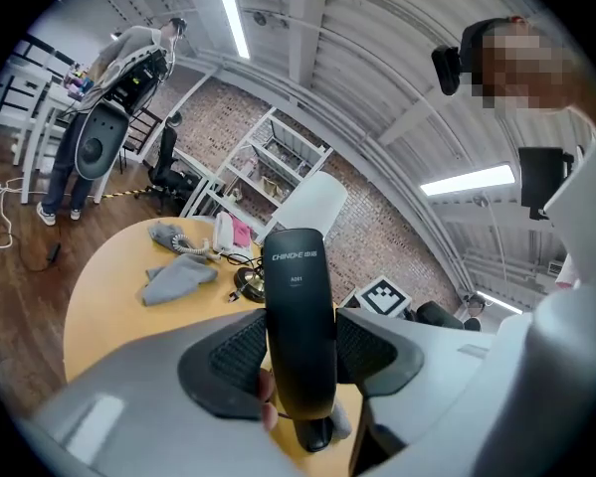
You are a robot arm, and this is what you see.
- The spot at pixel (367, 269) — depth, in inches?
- Roughly 103.2in from the viewpoint.
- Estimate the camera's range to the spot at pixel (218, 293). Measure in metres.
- 0.308m, roughly.
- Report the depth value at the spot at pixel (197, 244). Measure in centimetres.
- It's roughly 39.7cm from the lens.
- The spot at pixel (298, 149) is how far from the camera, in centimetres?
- I'd estimate 205.0cm.
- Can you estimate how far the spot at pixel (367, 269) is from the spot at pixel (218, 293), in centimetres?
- Roughly 278.6cm in a straight line.
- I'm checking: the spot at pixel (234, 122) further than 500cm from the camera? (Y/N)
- N.
